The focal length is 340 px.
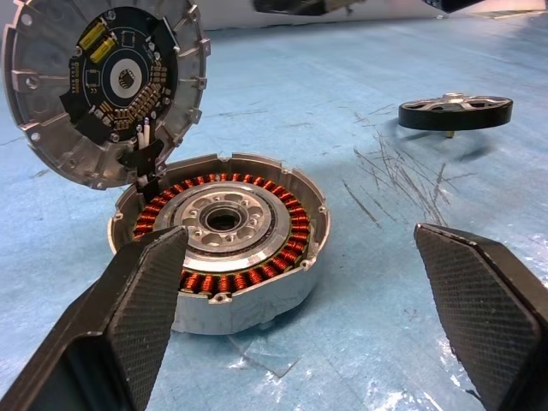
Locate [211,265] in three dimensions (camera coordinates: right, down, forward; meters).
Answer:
(-0.023, 0.022, 0.128)

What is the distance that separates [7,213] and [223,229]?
13.0 centimetres

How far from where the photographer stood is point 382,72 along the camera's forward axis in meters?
0.418

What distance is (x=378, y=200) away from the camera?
20.9 centimetres

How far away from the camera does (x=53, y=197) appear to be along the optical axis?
7.84 inches

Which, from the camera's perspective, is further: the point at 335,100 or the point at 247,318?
the point at 335,100

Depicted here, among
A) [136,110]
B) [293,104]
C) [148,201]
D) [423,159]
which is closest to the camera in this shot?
[136,110]

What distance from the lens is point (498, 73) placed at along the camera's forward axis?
43.2 cm

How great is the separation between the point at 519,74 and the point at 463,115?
289 mm

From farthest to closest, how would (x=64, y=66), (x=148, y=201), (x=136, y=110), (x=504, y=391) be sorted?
(x=148, y=201), (x=136, y=110), (x=64, y=66), (x=504, y=391)

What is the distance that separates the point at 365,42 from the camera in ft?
1.747

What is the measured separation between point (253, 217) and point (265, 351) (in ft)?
0.180

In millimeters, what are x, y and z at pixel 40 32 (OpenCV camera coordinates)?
(-65, -49, 92)

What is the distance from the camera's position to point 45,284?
14.9cm

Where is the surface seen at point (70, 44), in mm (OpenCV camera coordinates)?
(-62, -50, 101)

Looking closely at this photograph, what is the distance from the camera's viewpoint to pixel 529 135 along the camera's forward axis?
296 mm

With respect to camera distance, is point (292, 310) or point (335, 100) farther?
point (335, 100)

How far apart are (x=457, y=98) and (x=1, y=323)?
0.328 m

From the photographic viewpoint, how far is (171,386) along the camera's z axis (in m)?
0.116

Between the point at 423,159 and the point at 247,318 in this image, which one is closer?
the point at 247,318

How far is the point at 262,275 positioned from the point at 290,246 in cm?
1.7

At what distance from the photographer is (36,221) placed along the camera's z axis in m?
0.182

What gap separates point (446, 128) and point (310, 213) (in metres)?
0.157
